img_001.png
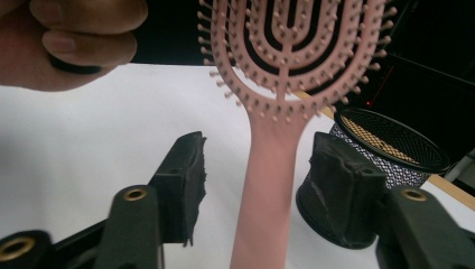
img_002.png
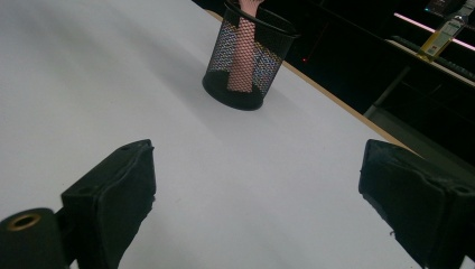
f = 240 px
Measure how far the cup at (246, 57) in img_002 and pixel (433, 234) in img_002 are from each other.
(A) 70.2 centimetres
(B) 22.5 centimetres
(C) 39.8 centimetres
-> B
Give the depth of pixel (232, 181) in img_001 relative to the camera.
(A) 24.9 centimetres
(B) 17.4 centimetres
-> A
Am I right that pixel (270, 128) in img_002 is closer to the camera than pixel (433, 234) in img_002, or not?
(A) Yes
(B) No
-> B
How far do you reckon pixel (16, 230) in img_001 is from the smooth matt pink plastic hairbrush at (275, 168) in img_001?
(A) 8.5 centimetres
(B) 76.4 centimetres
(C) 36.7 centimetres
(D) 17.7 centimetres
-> D
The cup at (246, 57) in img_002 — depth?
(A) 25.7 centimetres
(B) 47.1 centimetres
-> A
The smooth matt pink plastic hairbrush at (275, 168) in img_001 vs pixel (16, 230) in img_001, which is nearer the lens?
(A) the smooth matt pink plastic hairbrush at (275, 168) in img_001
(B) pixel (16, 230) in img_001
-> A
